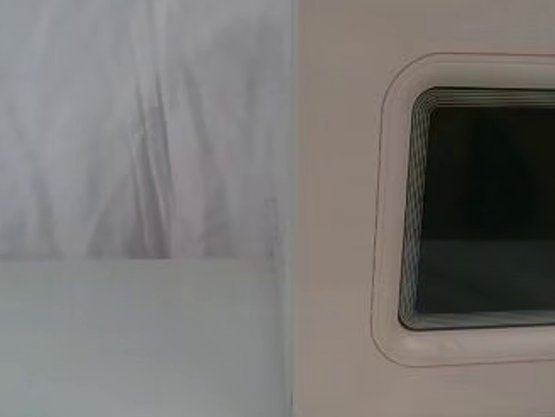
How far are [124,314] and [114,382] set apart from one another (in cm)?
10.1

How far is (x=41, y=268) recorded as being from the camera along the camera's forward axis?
631mm

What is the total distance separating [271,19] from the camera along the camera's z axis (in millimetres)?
641

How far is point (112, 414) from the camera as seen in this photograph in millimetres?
412

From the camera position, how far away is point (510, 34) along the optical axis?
291 millimetres

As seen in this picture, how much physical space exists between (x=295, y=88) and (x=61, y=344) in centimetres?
29.9

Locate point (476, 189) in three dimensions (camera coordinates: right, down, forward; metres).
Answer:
(0.097, -0.010, 0.321)

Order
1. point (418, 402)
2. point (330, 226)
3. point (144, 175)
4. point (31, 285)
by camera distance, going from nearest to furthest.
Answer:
point (330, 226), point (418, 402), point (31, 285), point (144, 175)

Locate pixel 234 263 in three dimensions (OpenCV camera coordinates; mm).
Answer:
(-39, 53, 639)

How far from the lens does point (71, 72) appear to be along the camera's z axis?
65.7 centimetres

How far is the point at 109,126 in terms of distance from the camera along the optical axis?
2.200 feet

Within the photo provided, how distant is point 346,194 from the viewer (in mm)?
311

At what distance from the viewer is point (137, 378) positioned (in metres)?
0.45

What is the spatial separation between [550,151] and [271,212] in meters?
0.41

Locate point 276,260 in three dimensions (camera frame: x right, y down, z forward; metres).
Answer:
(0.000, 0.050, 0.644)

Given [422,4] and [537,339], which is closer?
[422,4]

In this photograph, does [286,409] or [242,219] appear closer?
[286,409]

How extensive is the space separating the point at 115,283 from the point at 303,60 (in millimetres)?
364

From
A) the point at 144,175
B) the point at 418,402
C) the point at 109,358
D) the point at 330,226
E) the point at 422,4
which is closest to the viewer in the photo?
the point at 422,4

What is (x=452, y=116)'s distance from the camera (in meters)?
0.30

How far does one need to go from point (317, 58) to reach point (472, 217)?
11.0 cm

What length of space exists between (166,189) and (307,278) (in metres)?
0.39

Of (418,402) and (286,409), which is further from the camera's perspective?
(286,409)
